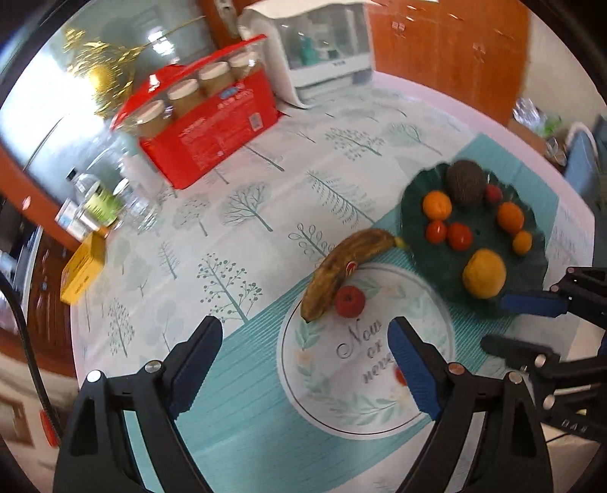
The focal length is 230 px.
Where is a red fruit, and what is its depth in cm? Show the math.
Location: (349, 301)
Edges: (342, 316), (356, 287)
Span in the image = √((356 − 342)² + (316 − 287)²) = 32 px
Actual span ≈ 3.4 cm
Distance from the camera = focal length × actual span / span in the image = 230 × 3.4 / 32 = 24.4 cm
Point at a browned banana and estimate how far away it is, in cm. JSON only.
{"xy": [349, 265], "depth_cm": 25.2}
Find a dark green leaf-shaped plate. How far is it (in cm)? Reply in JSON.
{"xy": [413, 197], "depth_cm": 28.2}
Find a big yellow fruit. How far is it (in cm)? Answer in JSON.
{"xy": [484, 273], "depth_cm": 19.1}
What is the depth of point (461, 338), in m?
0.210
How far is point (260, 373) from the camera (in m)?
0.244
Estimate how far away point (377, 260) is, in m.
0.278
